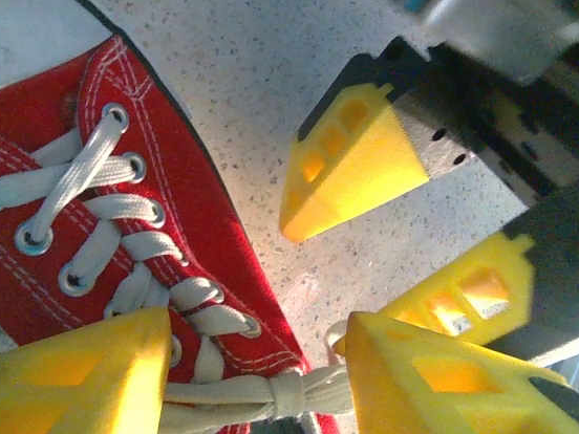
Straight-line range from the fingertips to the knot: 1.1 inches.
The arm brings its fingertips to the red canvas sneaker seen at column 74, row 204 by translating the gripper 2.0 inches to the left, 0.6 inches up and 1.1 inches forward.
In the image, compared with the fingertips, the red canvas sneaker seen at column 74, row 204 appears higher.
